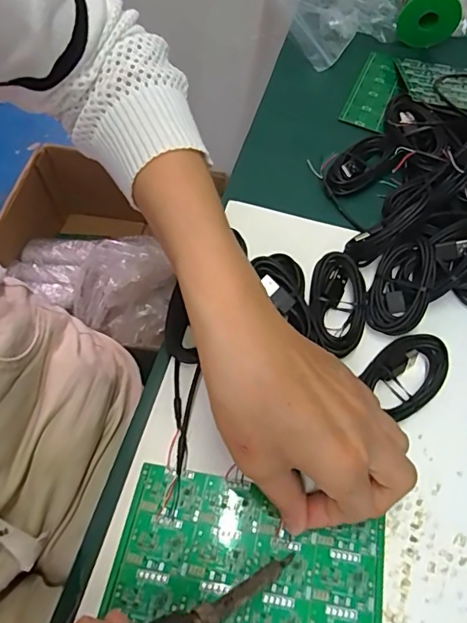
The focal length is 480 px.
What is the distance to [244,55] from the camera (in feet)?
2.320

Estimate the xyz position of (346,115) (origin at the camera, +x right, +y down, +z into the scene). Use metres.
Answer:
(0.112, -0.194, 0.437)

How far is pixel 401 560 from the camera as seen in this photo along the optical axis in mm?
291

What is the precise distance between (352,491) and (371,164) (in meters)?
0.277

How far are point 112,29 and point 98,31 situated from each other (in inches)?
0.45

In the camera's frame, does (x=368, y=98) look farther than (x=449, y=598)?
Yes

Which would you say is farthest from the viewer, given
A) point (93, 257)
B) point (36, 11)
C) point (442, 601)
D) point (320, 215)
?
point (93, 257)

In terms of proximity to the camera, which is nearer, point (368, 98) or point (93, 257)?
point (368, 98)

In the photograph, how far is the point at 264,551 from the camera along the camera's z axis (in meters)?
0.295

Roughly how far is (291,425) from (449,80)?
1.312 ft

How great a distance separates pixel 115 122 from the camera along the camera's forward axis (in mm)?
290

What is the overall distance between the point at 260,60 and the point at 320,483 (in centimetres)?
65.0

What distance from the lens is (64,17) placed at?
0.254 metres

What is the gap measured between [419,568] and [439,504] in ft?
0.119

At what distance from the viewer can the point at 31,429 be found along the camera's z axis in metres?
0.405

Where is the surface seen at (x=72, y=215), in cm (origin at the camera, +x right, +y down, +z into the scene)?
(-39.4, -25.3, 123.3)

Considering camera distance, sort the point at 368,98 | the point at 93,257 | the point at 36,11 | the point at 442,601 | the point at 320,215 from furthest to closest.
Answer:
the point at 93,257 > the point at 368,98 > the point at 320,215 > the point at 442,601 > the point at 36,11

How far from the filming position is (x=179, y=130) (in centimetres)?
29.4

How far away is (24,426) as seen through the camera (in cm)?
39.9

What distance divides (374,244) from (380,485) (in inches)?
6.34

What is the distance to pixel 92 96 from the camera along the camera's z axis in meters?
0.282

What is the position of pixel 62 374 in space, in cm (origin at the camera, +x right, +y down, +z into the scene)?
(-13.7, 4.5, 43.0)

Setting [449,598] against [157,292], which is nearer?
[449,598]
